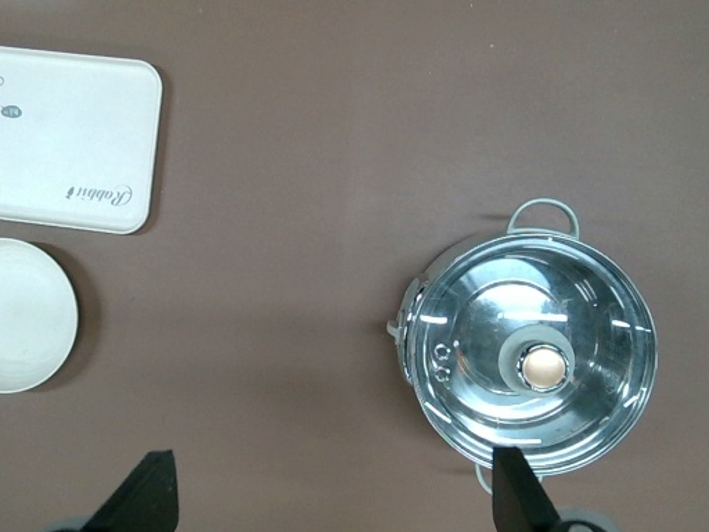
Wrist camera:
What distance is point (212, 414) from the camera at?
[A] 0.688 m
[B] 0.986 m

A

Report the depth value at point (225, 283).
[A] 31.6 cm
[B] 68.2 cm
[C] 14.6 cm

B

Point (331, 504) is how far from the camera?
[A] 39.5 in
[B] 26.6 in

B

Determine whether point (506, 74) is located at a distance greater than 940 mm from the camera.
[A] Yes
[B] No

B

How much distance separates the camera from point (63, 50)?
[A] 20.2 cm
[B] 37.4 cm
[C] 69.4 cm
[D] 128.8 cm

C

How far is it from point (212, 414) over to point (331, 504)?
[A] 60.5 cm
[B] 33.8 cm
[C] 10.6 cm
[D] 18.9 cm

D

